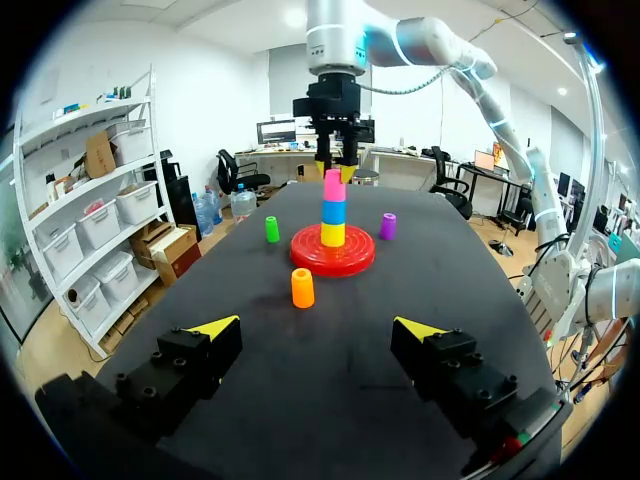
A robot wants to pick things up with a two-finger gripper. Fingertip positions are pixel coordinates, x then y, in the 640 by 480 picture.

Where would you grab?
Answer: [[285, 292], [320, 289]]

